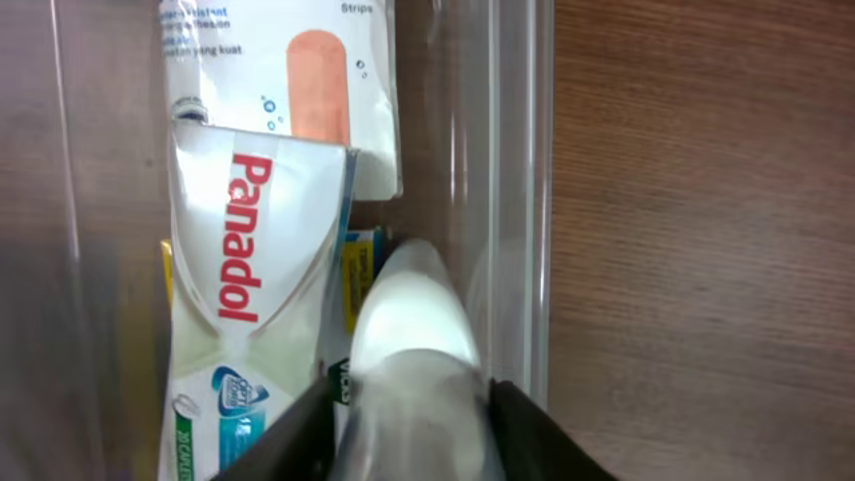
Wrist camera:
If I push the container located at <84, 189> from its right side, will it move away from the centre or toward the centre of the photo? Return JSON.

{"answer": "away from the centre"}

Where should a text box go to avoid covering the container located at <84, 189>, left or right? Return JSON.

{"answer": "right"}

